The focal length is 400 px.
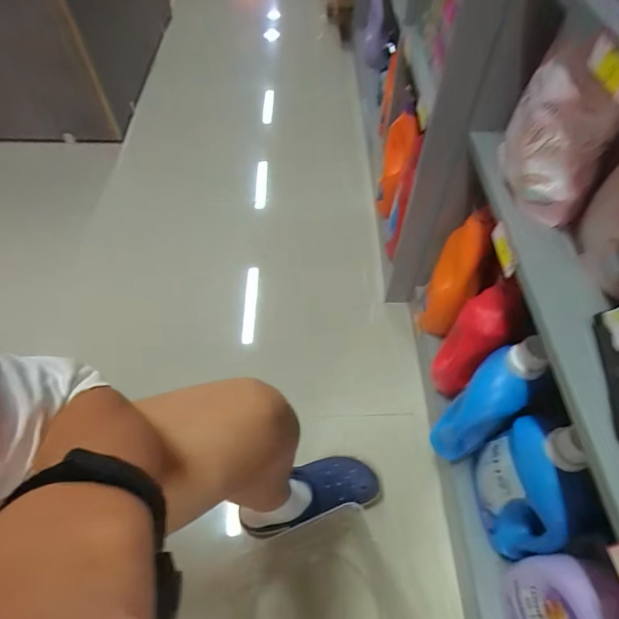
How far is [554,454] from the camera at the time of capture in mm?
543

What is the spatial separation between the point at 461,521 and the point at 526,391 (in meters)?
0.326

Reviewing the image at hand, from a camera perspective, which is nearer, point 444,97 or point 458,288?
point 444,97

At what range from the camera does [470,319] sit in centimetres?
74.5

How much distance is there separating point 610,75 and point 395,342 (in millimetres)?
772

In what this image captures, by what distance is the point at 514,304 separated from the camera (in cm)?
66.7

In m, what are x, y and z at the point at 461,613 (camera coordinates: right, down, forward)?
(0.290, 0.574, 0.686)

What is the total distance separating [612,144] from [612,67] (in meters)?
0.144

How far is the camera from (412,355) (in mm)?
1037

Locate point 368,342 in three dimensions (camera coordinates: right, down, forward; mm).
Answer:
(183, 105, 1174)

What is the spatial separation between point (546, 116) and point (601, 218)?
151mm

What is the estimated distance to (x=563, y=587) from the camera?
487 millimetres

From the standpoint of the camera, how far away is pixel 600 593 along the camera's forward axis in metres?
0.448

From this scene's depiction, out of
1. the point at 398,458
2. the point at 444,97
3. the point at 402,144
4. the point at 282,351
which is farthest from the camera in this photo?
the point at 282,351

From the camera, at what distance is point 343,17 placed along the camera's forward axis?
233.6 cm

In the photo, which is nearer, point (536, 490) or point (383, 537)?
point (536, 490)

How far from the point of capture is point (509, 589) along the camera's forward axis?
59.9cm

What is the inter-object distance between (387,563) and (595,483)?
449 mm

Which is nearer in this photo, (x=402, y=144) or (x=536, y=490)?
(x=536, y=490)

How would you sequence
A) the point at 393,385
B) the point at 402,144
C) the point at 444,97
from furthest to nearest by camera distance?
the point at 402,144 > the point at 393,385 > the point at 444,97

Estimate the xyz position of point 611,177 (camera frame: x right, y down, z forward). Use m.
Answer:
(0.387, -0.165, 0.516)

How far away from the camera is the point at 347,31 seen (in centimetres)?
250.5

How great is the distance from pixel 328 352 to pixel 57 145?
1.394 meters
